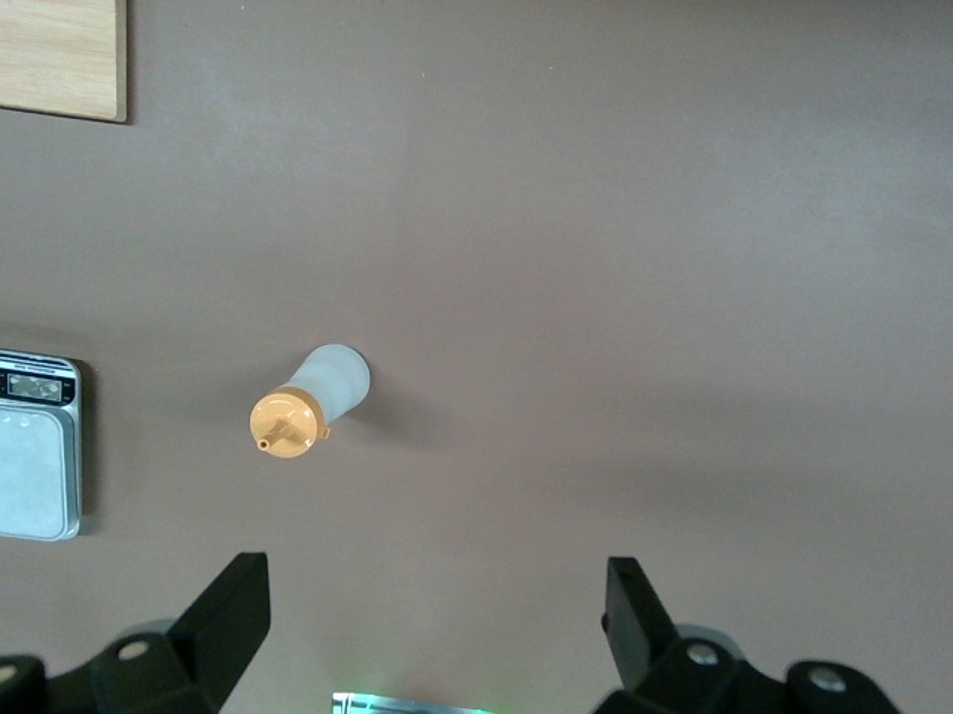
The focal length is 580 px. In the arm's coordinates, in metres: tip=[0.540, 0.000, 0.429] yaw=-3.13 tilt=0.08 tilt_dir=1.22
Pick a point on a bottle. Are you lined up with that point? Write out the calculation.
Bottle: at (329, 386)
Where the gripper would land: (476, 338)
Offset right in the image ≈ -0.125 m
Offset up in the image ≈ -0.026 m
Image right, in the arm's axes = (cos(yaw), sin(yaw)) = (cos(-3.13), sin(-3.13)) = (-1.000, -0.012)
Image up, in the arm's axes = (-sin(yaw), cos(yaw)) = (0.012, -1.000)
Move = offset right × image right + offset up × image up = -0.125 × (-1.000, -0.012) + (-0.026) × (0.012, -1.000) = (0.125, 0.028) m
New position = tip + move = (0.540, 0.000) + (0.125, 0.028) = (0.665, 0.028) m
Distance to move = √(0.125² + 0.028²) = 0.128 m
Lined up (within 0.02 m)? 0.128 ≥ 0.02, so no
